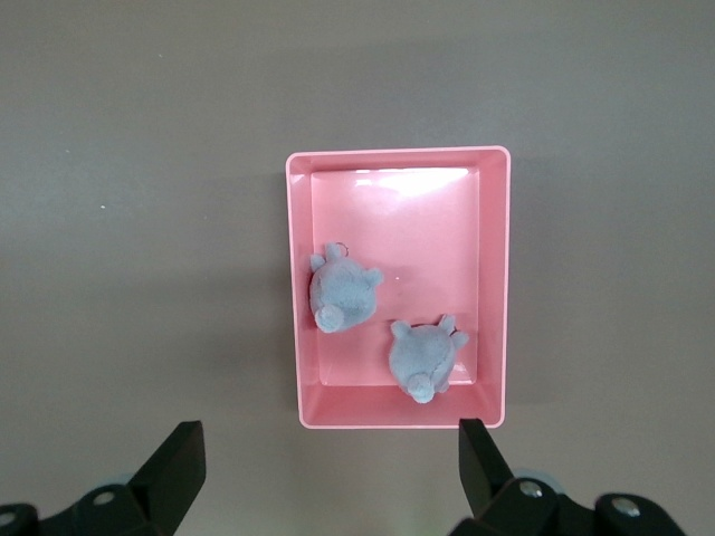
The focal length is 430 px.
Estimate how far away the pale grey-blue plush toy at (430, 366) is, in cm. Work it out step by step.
Real span ≈ 8.8 cm
Edge pixels: (426, 325), (434, 394)
Apparent span = √((434 - 426)² + (394 - 325)²) = 69 px
Distance = focal length · real span / apparent span = 430 · 8.8 / 69 = 54.8 cm
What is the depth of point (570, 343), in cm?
58.4
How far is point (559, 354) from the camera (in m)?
0.587
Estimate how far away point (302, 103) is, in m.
0.553
